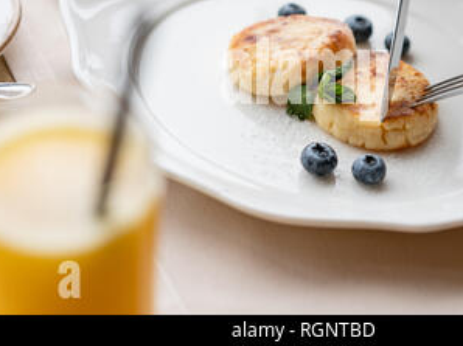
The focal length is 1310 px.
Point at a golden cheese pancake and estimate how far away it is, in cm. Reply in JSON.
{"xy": [369, 107], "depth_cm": 68.9}
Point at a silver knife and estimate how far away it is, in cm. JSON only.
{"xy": [404, 0], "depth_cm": 69.0}
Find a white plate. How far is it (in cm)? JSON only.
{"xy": [271, 141], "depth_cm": 67.6}
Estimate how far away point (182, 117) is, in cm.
68.1
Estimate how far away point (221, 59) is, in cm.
73.1
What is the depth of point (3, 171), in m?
0.498
